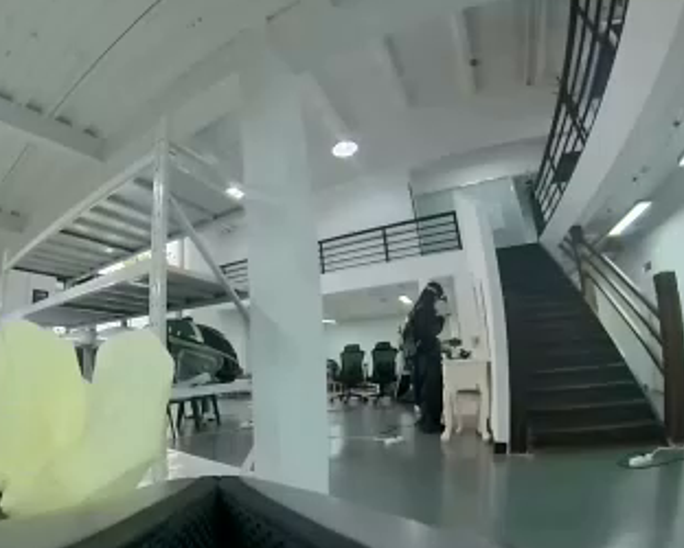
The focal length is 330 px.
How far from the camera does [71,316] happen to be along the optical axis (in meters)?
1.55

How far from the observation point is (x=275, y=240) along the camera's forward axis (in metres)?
1.32

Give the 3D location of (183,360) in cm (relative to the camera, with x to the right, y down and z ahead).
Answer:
(-52.9, 29.3, 100.5)

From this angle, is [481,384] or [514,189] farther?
[514,189]

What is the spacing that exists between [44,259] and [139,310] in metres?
0.92

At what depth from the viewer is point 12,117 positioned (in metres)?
1.38

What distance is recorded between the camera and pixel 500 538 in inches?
57.65

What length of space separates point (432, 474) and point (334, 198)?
5.97m

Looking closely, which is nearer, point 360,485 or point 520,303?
point 360,485

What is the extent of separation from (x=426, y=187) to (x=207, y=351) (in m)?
6.31

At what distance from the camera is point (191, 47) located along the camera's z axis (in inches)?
63.63

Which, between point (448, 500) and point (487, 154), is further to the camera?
point (487, 154)

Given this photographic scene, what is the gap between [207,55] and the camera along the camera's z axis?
1706mm

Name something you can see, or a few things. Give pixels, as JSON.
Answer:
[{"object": "cloth", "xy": [44, 413]}]

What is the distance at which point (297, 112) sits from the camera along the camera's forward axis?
1611 mm

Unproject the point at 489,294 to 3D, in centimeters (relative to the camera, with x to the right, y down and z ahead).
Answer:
(126.2, 15.4, 290.6)

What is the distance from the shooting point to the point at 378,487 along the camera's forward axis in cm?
217.8

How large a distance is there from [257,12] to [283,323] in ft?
5.34
